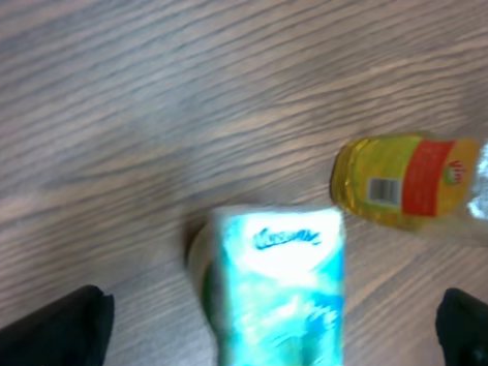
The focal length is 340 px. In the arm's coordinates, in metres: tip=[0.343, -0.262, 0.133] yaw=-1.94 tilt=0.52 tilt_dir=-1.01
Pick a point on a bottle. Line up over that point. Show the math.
Bottle: at (484, 186)
Spot straight below the gripper: (237, 275)
Offset right in the picture ~ 0.105 m
Offset up in the picture ~ 0.032 m
Picture right, in the arm's axes = (cos(yaw), sin(yaw)) = (cos(-1.94), sin(-1.94)) = (-0.361, -0.933)
Picture up, in the arm's axes = (-sin(yaw), cos(yaw)) = (0.933, -0.361)
Move = offset right * picture right + offset up * picture up = 0.105 * (-0.361, -0.933) + 0.032 * (0.933, -0.361) = (-0.008, -0.110) m
Target = tip + move = (0.343, -0.262) + (-0.008, -0.110) = (0.335, -0.372) m
Distance to move = sqrt((-0.008)**2 + (-0.110)**2) = 0.110 m
Lined up already (within 0.02 m)? 0.110 >= 0.02, so no
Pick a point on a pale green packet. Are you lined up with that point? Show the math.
Pale green packet: at (266, 257)
Spot straight below the gripper: (237, 275)
Offset right in the picture ~ 0.011 m
Offset up in the picture ~ 0.005 m
Picture right, in the arm's axes = (cos(yaw), sin(yaw)) = (cos(-1.94), sin(-1.94)) = (-0.361, -0.933)
Picture up, in the arm's axes = (-sin(yaw), cos(yaw)) = (0.933, -0.361)
Move = offset right * picture right + offset up * picture up = 0.011 * (-0.361, -0.933) + 0.005 * (0.933, -0.361) = (0.001, -0.012) m
Target = tip + move = (0.343, -0.262) + (0.001, -0.012) = (0.344, -0.274) m
Distance to move = sqrt(0.001**2 + (-0.012)**2) = 0.012 m
Lined up (within 0.02 m)? 0.012 < 0.02, so yes
